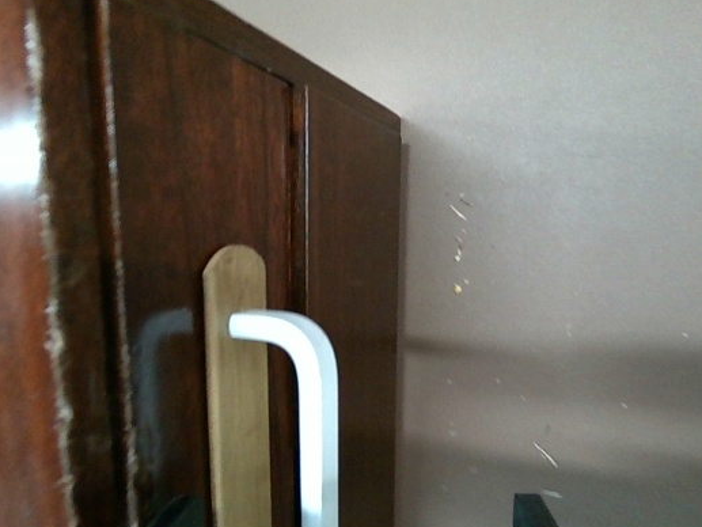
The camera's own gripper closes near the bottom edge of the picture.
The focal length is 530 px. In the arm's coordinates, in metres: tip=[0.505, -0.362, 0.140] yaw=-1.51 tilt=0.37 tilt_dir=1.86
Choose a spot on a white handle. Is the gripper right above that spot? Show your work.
White handle: at (293, 332)
Going straight down, the gripper lands at: (467, 380)
Gap right in the image ≈ -0.015 m
Gap up in the image ≈ 0.059 m
Image right, in the arm's axes = (cos(yaw), sin(yaw)) = (cos(-1.51), sin(-1.51)) = (0.061, -0.998)
Image up, in the arm's axes = (-sin(yaw), cos(yaw)) = (0.998, 0.061)
Move = gap right · image right + gap up · image up = -0.015 · (0.061, -0.998) + 0.059 · (0.998, 0.061) = (0.058, 0.019) m
Target = tip + move = (0.505, -0.362) + (0.058, 0.019) = (0.563, -0.343) m
Length of the move = √(0.058² + 0.019²) = 0.061 m
Lined up (within 0.02 m)? 0.061 ≥ 0.02, so no
